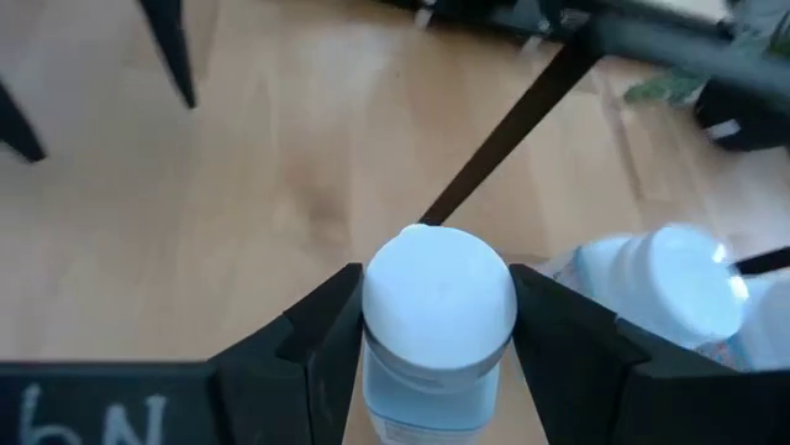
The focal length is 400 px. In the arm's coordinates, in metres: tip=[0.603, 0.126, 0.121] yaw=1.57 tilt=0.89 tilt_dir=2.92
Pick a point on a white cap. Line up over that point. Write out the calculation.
White cap: pixel (438, 291)
Spot straight below the gripper: (431, 290)
Gap right in the picture ≈ -0.001 m
Gap up in the picture ≈ -0.003 m
Picture right, in the arm's axes = (cos(yaw), sin(yaw)) = (cos(1.57), sin(1.57)) = (0.001, 1.000)
Picture up, in the arm's axes = (-sin(yaw), cos(yaw)) = (-1.000, 0.001)
Move = gap right · picture right + gap up · picture up = -0.001 · (0.001, 1.000) + (-0.003) · (-1.000, 0.001) = (0.003, -0.001) m
Target = tip + move = (0.603, 0.126) + (0.003, -0.001) = (0.606, 0.125) m
Distance to move = √(0.003² + (-0.001)²) = 0.003 m
Lined up before the move (within 0.02 m)? 0.003 < 0.02, so yes
